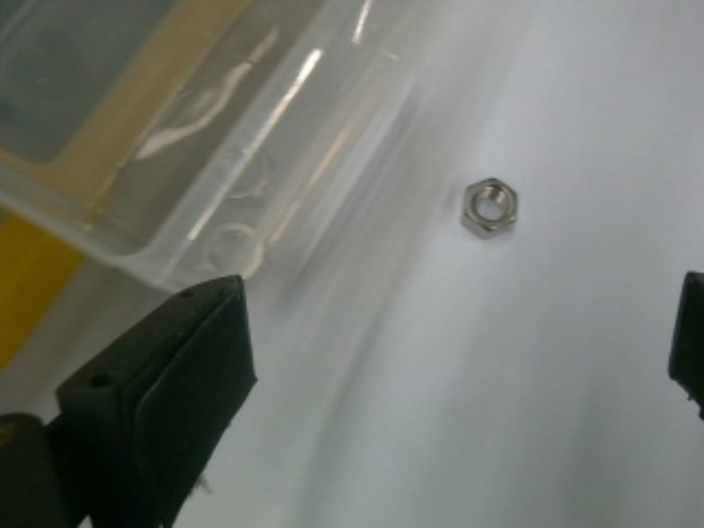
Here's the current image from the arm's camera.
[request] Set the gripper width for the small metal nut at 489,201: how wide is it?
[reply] about 21 millimetres
